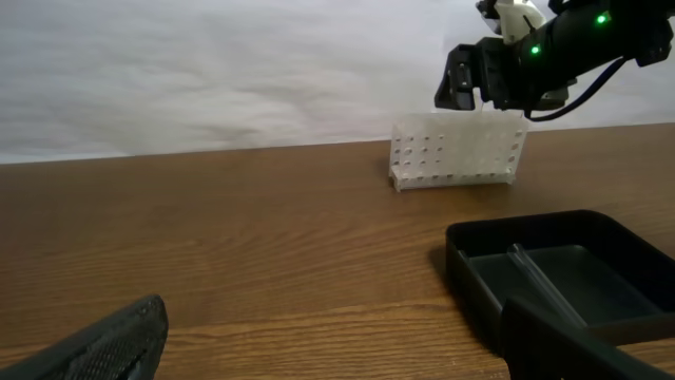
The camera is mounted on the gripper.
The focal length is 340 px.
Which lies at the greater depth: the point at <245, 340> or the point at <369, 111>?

The point at <369, 111>

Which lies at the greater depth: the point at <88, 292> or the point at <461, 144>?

The point at <461, 144>

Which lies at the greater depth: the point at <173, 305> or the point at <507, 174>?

The point at <507, 174>

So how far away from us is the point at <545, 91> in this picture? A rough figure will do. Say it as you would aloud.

Thirty-three centimetres

